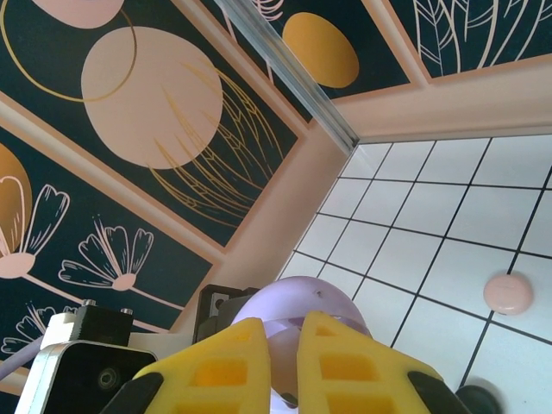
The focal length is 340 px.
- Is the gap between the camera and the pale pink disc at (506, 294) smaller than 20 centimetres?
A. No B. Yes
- A
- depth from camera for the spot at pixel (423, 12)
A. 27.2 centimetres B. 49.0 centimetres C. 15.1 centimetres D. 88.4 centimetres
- B
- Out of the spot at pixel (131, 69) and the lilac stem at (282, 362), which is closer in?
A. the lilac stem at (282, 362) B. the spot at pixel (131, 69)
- A
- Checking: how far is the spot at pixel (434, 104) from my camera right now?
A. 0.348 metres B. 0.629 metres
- B
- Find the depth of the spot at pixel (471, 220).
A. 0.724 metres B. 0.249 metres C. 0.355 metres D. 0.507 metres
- D
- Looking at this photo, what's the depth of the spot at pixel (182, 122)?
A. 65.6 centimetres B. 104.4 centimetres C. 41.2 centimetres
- A
